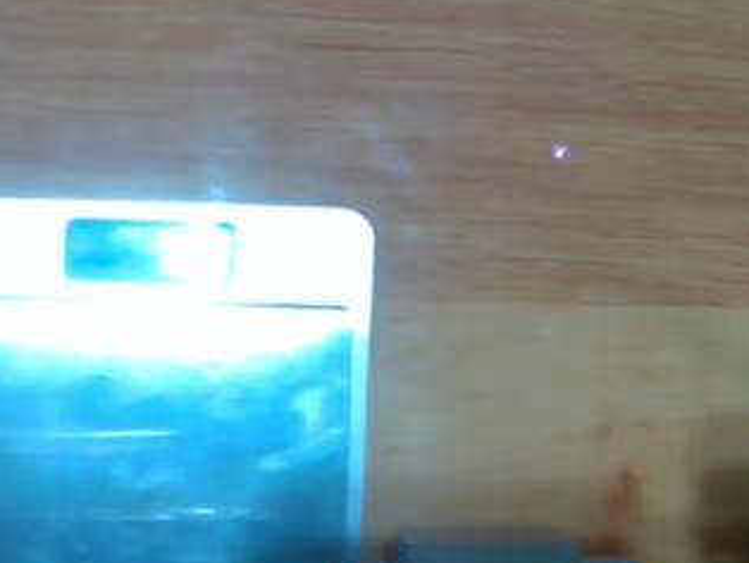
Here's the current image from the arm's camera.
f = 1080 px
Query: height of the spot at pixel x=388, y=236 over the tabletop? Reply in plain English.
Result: Its height is 0.0 in.
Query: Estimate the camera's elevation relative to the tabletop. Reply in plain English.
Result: The camera is at 10.6 in.
